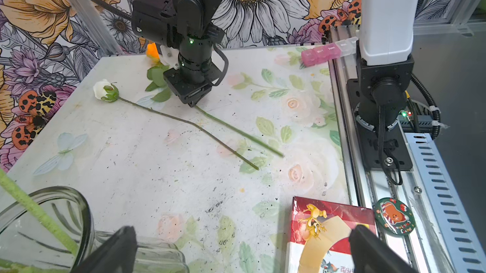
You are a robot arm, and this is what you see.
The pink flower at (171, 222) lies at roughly 36.4 cm from the camera.
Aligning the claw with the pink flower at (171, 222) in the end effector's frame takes 11.5 cm left and 22.6 cm down.
